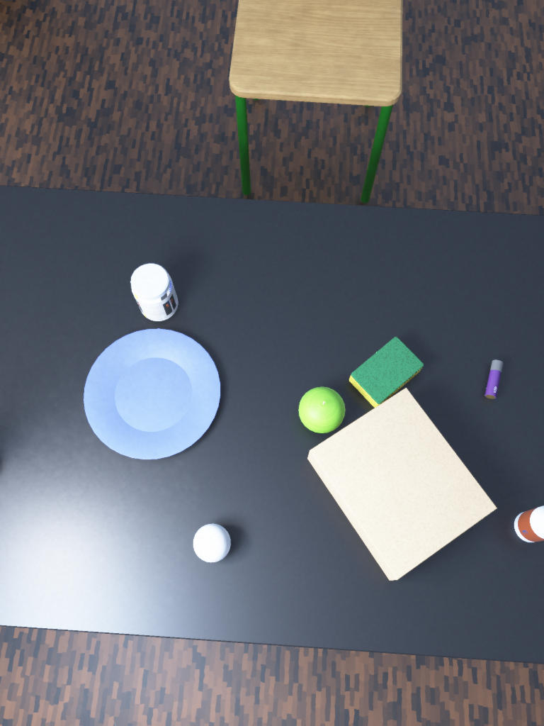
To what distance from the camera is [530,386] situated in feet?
3.555

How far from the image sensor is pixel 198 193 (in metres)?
2.039

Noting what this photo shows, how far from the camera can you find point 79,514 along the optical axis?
1.012 meters

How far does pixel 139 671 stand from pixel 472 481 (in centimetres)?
105.5

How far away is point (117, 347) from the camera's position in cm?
109.1

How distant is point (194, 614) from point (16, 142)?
175.3 centimetres

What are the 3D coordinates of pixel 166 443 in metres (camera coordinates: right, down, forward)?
(-0.172, 0.131, 1.038)

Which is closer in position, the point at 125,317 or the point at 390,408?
the point at 390,408

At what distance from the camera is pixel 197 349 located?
108.9 cm

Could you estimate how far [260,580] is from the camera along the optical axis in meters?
0.978

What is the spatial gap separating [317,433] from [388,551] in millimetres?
224

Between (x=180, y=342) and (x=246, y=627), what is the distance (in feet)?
1.538

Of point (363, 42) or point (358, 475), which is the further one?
point (363, 42)

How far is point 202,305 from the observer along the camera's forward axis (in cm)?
113.4

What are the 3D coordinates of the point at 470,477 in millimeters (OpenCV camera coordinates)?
(302, 174, 965)

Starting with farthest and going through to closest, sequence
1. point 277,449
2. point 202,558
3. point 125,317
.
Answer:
point 125,317, point 277,449, point 202,558

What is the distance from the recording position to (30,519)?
3.310 ft
